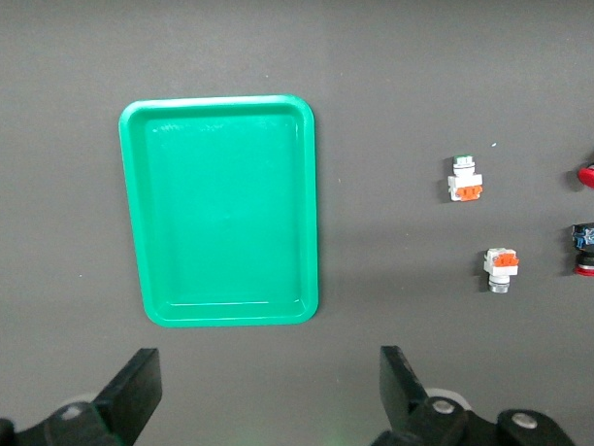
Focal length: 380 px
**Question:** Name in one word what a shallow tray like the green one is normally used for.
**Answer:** Holding

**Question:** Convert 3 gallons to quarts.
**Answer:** 3 gallons is equal to 12 quarts.

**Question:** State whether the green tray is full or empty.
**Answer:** Empty

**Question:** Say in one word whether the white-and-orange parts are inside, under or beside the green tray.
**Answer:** Beside

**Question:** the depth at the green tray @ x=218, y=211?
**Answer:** 0.557 m.

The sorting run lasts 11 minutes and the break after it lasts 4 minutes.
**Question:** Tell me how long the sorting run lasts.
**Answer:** 11 minutes

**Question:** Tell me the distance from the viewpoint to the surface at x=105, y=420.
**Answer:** 0.110 m.

